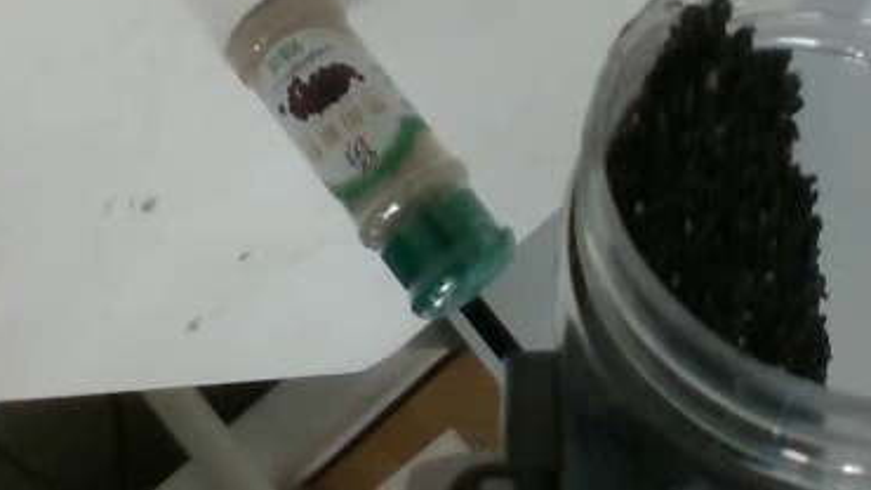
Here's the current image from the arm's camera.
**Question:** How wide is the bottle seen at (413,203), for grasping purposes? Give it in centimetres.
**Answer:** about 3 cm

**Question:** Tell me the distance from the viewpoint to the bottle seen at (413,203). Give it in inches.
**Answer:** about 16 in

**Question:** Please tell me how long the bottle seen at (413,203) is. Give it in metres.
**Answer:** about 0.10 m

